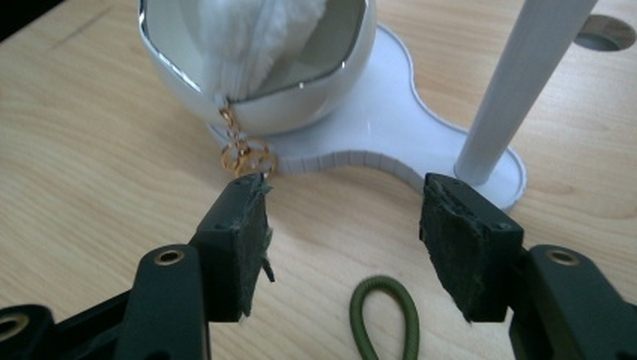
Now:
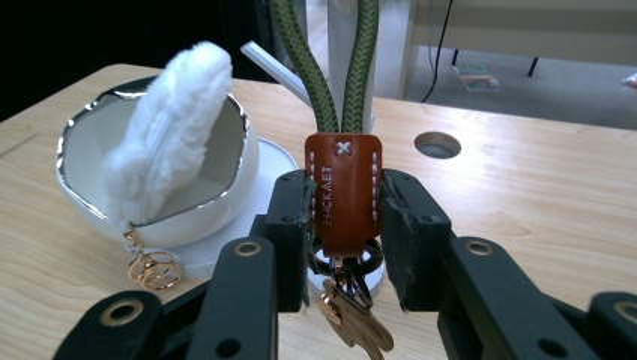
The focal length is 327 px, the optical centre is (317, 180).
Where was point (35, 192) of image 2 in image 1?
[116, 70]
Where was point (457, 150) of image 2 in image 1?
[624, 42]
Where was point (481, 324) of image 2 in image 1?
on the gripper
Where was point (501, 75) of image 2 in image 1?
out of view
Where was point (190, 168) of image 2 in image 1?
[307, 22]
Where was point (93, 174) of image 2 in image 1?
[179, 40]
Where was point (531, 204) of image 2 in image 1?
out of view
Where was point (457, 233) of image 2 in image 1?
[626, 150]
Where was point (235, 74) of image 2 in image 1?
out of view
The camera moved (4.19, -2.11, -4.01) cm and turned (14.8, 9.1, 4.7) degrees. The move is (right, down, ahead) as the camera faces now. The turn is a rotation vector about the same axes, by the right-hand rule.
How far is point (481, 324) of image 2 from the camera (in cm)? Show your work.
In image 1: it moves with the camera, so can't triangulate
Estimated depth ≈ 5.7 cm
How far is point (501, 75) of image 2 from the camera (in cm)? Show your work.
In image 1: out of view, so can't triangulate
Estimated depth ≈ 173.8 cm
